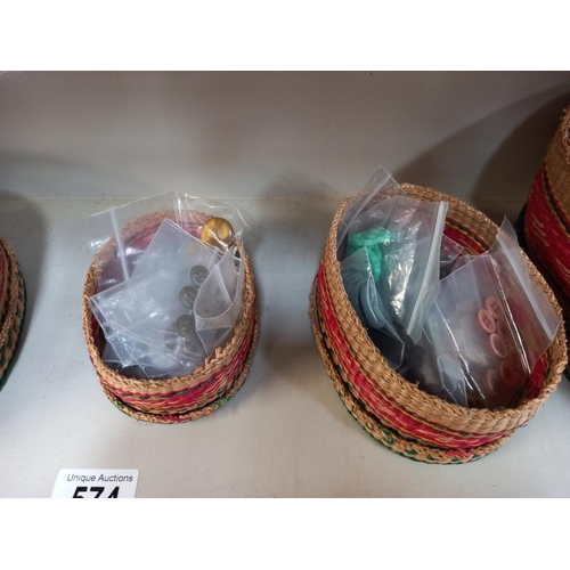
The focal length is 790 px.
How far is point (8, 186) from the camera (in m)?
0.635
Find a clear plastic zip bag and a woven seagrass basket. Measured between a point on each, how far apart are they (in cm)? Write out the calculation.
Clear plastic zip bag: at (488, 328), depth ≈ 52.0 cm
Woven seagrass basket: at (172, 389), depth ≈ 48.0 cm
Gap in the image plane ≈ 20.5 cm
Depth gap = 52.0 - 48.0 = 4.0 cm
Distance = √(gap in the image plane² + depth gap²) = √(20.5² + 4.0²) = 20.9 cm
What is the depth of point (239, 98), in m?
0.569
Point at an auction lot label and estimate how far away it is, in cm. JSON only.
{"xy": [96, 483], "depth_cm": 51.4}
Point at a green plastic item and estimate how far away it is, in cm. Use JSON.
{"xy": [371, 246], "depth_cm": 53.2}
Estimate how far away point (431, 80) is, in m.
0.561
